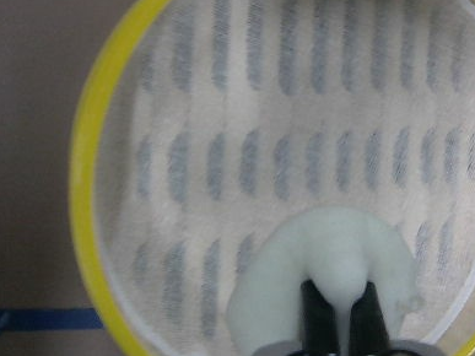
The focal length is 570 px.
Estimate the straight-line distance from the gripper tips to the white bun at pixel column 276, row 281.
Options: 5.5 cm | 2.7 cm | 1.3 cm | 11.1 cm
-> 2.7 cm
